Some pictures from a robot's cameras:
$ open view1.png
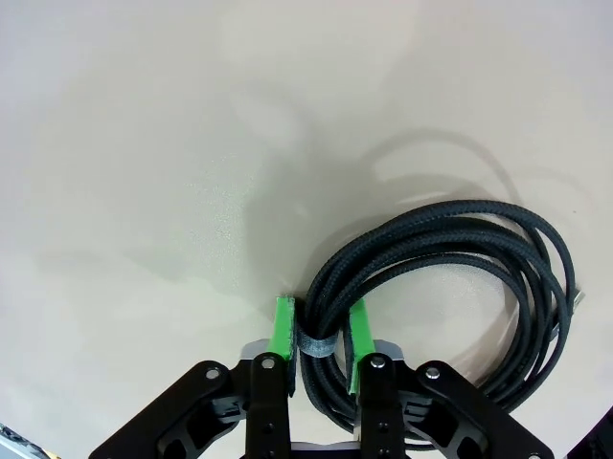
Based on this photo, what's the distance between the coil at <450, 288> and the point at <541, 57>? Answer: Around 109 mm
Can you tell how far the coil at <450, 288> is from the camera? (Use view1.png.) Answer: Around 147 mm
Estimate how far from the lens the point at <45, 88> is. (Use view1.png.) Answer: Around 114 mm
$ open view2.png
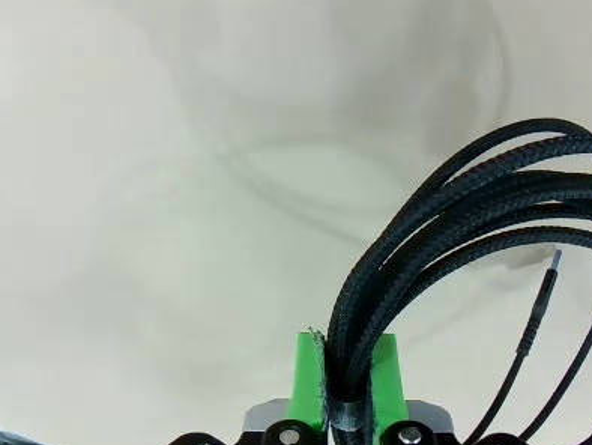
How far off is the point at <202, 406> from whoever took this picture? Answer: Around 325 mm
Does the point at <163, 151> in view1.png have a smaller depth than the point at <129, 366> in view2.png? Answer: Yes
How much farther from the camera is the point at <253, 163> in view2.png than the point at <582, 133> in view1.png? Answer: 132 mm
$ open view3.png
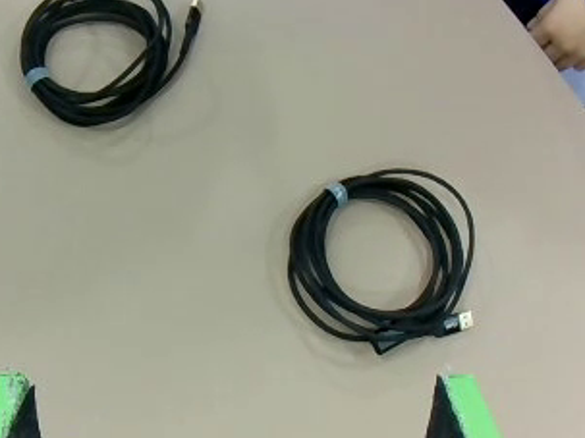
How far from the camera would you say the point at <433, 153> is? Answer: Around 584 mm
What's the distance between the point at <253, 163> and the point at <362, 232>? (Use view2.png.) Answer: Around 63 mm
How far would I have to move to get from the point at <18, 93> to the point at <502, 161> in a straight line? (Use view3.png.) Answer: Around 414 mm
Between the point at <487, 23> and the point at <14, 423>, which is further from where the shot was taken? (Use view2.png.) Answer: The point at <14, 423>
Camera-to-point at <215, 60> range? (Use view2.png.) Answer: Around 221 mm
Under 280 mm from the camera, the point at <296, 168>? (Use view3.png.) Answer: No
